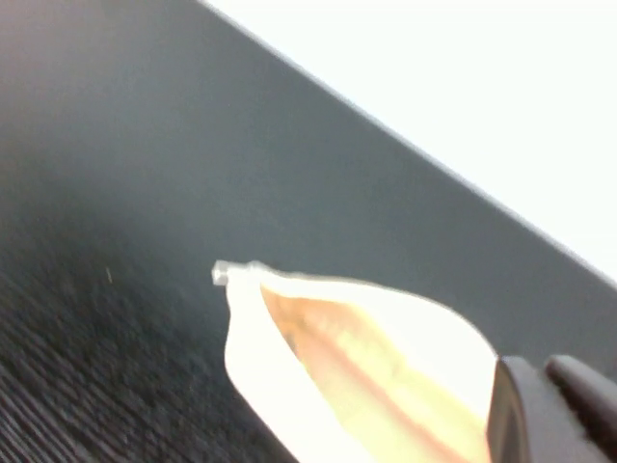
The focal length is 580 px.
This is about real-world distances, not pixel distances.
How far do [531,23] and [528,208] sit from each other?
0.414ft

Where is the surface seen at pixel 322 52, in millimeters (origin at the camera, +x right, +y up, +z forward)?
(13, 153, 470)

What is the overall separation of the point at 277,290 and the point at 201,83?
18.8cm

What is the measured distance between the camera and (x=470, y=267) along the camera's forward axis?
40.1cm

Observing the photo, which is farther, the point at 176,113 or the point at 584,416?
the point at 176,113

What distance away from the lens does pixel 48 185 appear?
42.1 centimetres

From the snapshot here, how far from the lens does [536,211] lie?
0.422 meters

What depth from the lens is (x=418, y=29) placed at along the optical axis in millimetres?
415

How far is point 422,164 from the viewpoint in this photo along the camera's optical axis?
435 mm

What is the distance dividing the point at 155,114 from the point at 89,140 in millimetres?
52

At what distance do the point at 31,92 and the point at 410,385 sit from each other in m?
0.356

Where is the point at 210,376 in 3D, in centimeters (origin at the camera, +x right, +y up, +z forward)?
(-6.0, -8.3, 36.7)

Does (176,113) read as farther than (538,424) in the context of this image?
Yes

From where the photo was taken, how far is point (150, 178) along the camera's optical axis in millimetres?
425

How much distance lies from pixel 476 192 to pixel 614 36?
0.131 m

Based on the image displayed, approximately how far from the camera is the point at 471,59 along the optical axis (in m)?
0.406

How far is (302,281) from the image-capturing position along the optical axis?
15.45 inches

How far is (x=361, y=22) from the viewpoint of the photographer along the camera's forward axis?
43.7cm

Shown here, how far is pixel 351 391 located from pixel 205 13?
333 mm

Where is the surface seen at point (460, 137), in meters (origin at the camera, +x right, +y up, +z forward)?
(0.116, 0.081, 0.445)
